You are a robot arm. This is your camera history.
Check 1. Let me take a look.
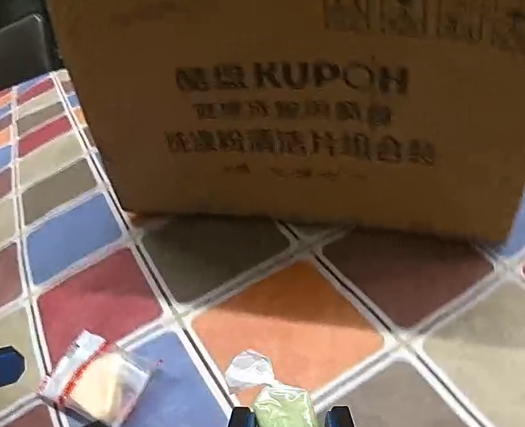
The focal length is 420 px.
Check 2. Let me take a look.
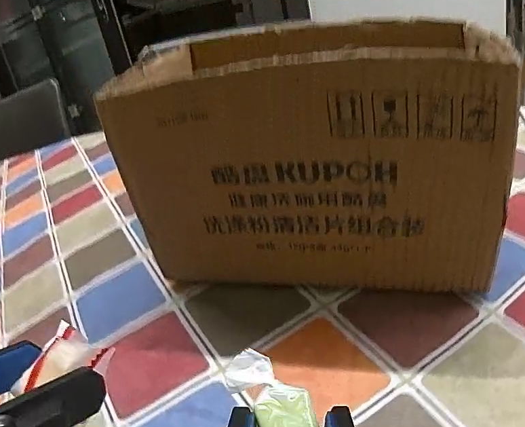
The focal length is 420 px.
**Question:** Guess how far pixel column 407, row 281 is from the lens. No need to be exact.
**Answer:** About 24 cm

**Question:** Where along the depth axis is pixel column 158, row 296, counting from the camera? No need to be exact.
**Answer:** About 30 cm

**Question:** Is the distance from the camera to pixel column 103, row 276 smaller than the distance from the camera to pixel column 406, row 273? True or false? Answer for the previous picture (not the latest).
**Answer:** False

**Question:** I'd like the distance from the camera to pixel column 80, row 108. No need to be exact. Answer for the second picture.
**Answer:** About 172 cm

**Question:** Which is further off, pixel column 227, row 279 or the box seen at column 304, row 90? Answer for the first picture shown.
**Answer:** Pixel column 227, row 279

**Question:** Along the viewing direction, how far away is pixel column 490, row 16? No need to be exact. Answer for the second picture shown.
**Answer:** About 103 cm

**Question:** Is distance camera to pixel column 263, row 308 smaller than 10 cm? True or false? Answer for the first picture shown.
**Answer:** False

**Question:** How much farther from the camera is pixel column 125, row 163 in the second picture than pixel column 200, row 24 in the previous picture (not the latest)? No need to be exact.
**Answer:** 8 cm

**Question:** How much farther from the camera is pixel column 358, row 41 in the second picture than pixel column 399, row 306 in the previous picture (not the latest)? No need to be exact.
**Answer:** 12 cm

